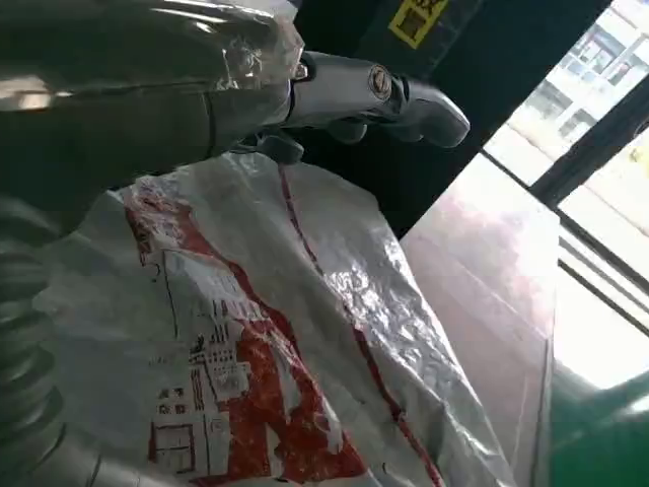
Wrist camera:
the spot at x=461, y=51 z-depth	239 mm
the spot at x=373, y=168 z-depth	295 mm
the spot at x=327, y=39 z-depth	273 mm
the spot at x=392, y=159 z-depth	285 mm
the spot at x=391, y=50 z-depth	256 mm
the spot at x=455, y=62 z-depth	242 mm
